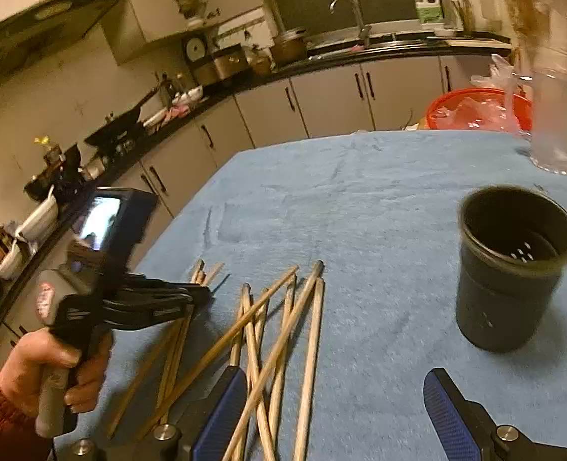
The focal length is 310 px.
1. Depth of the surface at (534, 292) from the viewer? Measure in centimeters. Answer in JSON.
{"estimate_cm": 12.5}
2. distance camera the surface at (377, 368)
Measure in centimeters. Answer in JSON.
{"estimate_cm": 20.3}
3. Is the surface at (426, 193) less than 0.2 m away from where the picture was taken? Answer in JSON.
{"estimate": false}
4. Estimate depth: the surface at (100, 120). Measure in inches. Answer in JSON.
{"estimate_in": 56.2}
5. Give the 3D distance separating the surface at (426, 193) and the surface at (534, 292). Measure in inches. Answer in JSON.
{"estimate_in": 9.5}
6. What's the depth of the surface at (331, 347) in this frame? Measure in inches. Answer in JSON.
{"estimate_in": 9.2}
